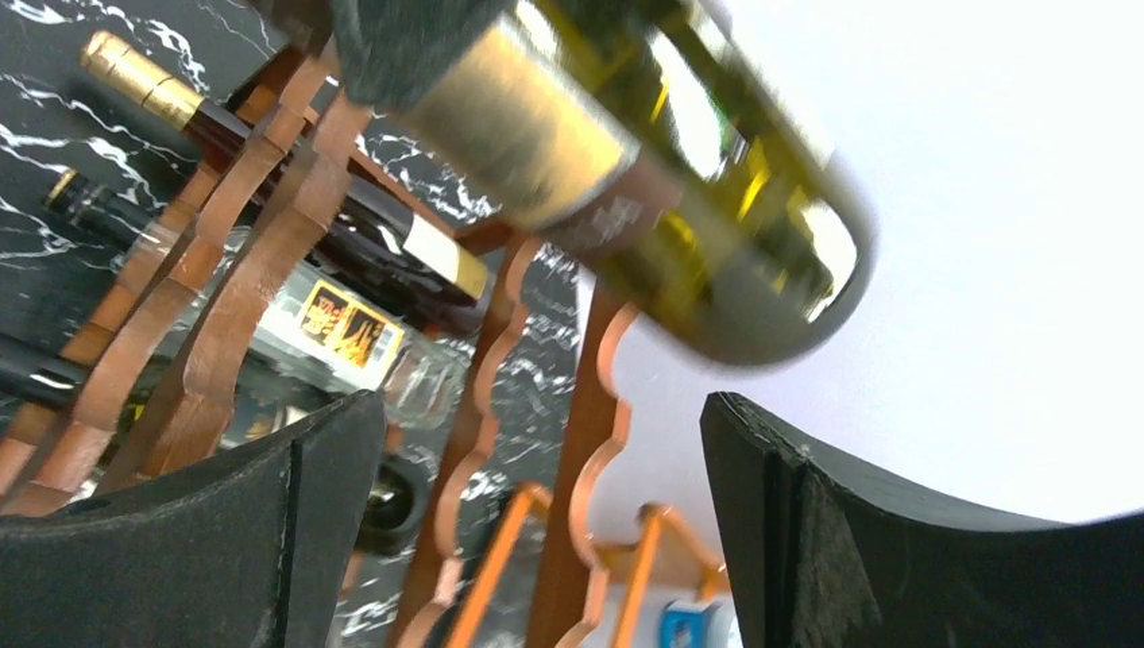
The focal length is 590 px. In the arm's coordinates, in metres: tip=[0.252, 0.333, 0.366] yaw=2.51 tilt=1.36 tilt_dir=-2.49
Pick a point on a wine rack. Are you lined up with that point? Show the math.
Wine rack: at (53, 444)
Going straight down, the gripper lands at: (85, 481)
Gap right in the image ≈ -0.051 m
Gap up in the image ≈ 0.001 m
Image right, in the arm's axes = (cos(yaw), sin(yaw)) = (cos(2.51), sin(2.51)) = (-0.807, 0.590)
Image up, in the arm's axes = (-sin(yaw), cos(yaw)) = (-0.590, -0.807)
Move = gap right × image right + gap up × image up = -0.051 × (-0.807, 0.590) + 0.001 × (-0.590, -0.807) = (0.041, -0.031) m
New position = tip + move = (0.252, 0.333) + (0.041, -0.031) = (0.293, 0.302) m
Distance to move = √(0.041² + (-0.031)²) = 0.051 m
Lined up (within 0.02 m)? 0.051 ≥ 0.02, so no
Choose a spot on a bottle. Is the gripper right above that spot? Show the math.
Bottle: at (383, 250)
Going straight down, the gripper lands at: (85, 481)
Gap right in the image ≈ 0.129 m
Gap up in the image ≈ 0.180 m
Image right, in the arm's axes = (cos(yaw), sin(yaw)) = (cos(2.51), sin(2.51)) = (-0.807, 0.590)
Image up, in the arm's axes = (-sin(yaw), cos(yaw)) = (-0.590, -0.807)
Move = gap right × image right + gap up × image up = 0.129 × (-0.807, 0.590) + 0.180 × (-0.590, -0.807) = (-0.210, -0.069) m
New position = tip + move = (0.252, 0.333) + (-0.210, -0.069) = (0.042, 0.264) m
Distance to move = √((-0.210)² + (-0.069)²) = 0.221 m
Lined up (within 0.02 m)? 0.221 ≥ 0.02, so no
